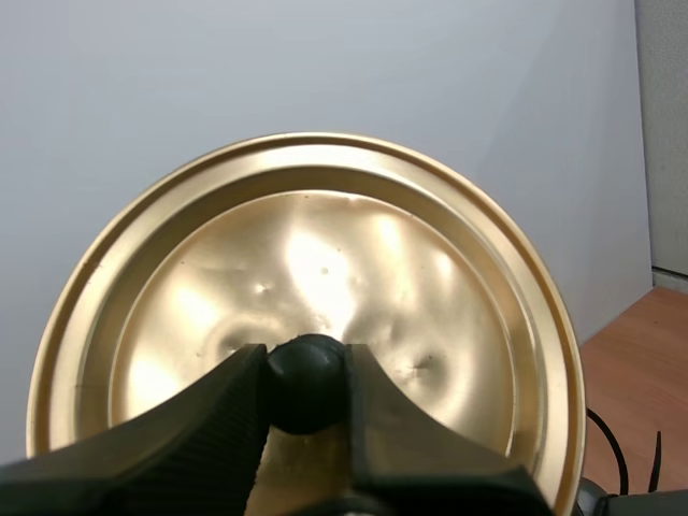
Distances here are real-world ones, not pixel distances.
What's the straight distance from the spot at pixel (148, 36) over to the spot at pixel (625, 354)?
Roughly 31.0 in.
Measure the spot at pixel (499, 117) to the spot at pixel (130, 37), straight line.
Roughly 16.2 in.
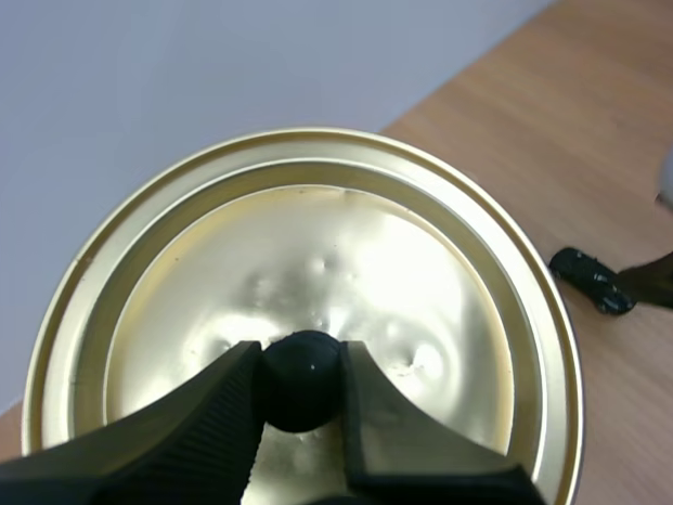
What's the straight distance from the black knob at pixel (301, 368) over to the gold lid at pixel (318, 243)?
Roughly 2.1 in.
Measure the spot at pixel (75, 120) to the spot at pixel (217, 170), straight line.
Roughly 6.4 in.
